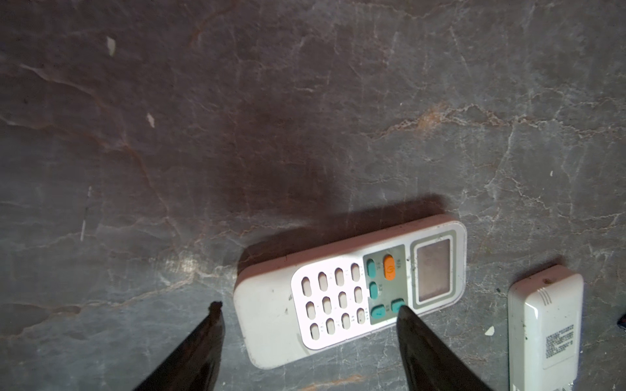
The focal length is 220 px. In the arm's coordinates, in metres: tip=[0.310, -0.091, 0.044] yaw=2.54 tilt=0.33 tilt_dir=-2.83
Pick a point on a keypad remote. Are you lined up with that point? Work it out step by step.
Keypad remote: pixel (349, 291)
Where the gripper would land: (298, 286)
Gap right in the image ≈ 0.029 m
Gap up in the image ≈ -0.007 m
Image right, in the arm's axes = (cos(yaw), sin(yaw)) = (cos(2.54), sin(2.54)) = (-0.824, 0.566)
Image up, in the arm's axes = (-sin(yaw), cos(yaw)) = (-0.566, -0.824)
Move = gap right * image right + gap up * image up = 0.029 * (-0.824, 0.566) + (-0.007) * (-0.566, -0.824) = (-0.020, 0.022) m
Target = tip + move = (0.310, -0.091) + (-0.020, 0.022) = (0.290, -0.069) m
Distance to move = sqrt((-0.020)^2 + 0.022^2) = 0.030 m
Lined up (within 0.02 m)? 0.030 >= 0.02, so no
